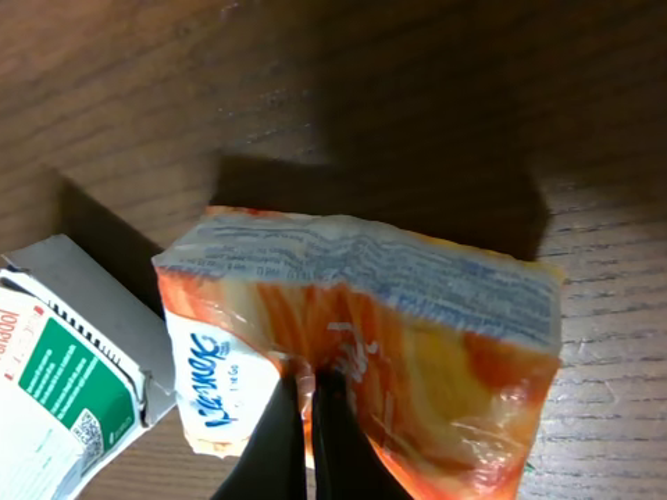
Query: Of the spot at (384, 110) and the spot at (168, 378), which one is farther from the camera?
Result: The spot at (168, 378)
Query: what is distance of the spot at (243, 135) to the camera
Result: 3.5 inches
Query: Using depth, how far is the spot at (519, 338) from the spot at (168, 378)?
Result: 3.1 inches
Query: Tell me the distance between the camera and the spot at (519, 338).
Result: 2.9 inches
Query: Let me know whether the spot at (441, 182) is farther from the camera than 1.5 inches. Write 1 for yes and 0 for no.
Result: 1
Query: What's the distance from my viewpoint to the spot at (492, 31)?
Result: 2.9 inches
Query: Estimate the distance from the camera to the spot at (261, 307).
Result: 3.2 inches
